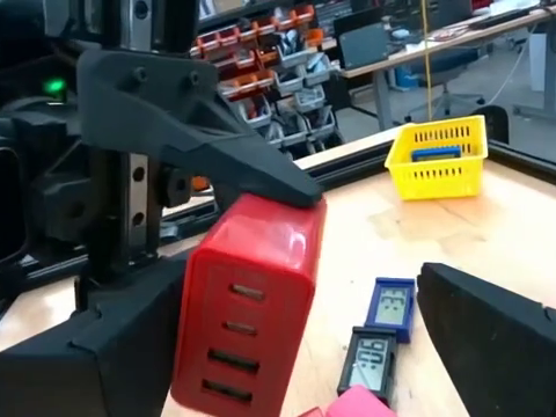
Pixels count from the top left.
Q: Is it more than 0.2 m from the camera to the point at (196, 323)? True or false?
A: False
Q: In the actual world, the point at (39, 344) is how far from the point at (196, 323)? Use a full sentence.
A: distance from the point at (39, 344) to the point at (196, 323) is roughly 0.030 m
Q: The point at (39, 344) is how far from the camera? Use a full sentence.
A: Relative to the camera, the point at (39, 344) sits at a depth of 0.059 m.
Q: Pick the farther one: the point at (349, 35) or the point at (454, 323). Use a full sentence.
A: Of the pair the point at (349, 35) and the point at (454, 323), the one farther out is the point at (349, 35).
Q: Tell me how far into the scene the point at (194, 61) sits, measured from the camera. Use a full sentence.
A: The point at (194, 61) sits 0.138 m from the camera.
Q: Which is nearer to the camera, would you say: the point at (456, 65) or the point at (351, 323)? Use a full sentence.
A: Of the point at (351, 323) and the point at (456, 65), the one nearer the lens is the point at (351, 323).
